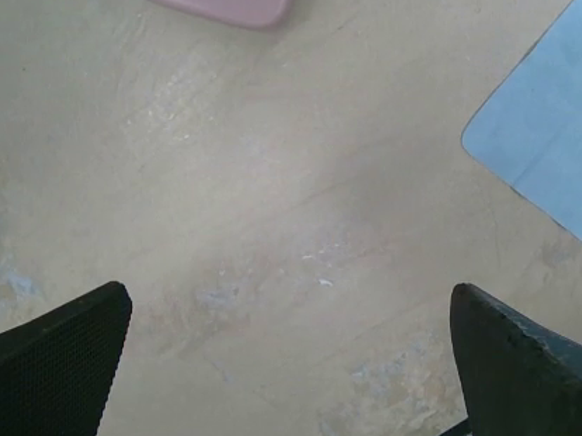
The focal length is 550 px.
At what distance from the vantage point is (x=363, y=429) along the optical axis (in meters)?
0.361

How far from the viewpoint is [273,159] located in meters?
0.286

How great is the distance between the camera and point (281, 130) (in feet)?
0.917

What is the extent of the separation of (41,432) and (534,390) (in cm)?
8.9

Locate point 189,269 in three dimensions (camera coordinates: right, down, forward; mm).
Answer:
(-57, 29, 313)

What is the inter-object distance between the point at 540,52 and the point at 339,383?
0.224 m

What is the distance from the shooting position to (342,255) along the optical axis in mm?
308

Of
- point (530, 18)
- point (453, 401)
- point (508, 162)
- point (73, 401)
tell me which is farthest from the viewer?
point (453, 401)

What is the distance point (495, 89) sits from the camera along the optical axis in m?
0.269

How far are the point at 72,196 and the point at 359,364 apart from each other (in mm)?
194

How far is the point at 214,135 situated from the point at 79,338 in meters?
0.175

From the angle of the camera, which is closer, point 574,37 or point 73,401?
point 73,401

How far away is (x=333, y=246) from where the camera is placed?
0.306 m

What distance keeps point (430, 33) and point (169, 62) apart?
127mm

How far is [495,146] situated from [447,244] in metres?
0.060

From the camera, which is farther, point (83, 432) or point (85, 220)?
point (85, 220)

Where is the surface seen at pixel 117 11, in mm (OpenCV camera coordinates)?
(-81, -96, 257)

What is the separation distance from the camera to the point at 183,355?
337 mm

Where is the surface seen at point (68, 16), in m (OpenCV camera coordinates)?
(-0.104, -0.095, 0.258)

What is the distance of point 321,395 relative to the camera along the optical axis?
1.148 ft

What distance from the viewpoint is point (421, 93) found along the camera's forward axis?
10.66 inches

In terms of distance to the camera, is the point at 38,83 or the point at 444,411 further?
the point at 444,411

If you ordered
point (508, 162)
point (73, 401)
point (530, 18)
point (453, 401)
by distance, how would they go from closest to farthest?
point (73, 401)
point (530, 18)
point (508, 162)
point (453, 401)
